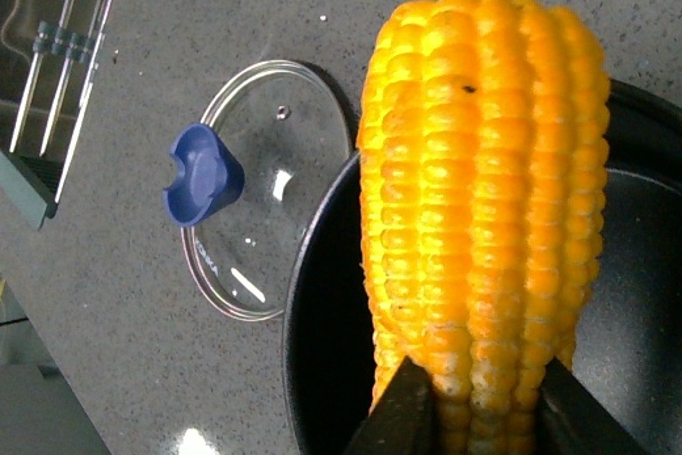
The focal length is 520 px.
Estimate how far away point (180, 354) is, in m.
0.390
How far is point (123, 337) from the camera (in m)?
0.446
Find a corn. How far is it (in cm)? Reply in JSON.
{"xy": [481, 144], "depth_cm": 8.4}
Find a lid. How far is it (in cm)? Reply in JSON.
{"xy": [278, 118], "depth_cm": 31.7}
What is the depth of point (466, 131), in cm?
8.4
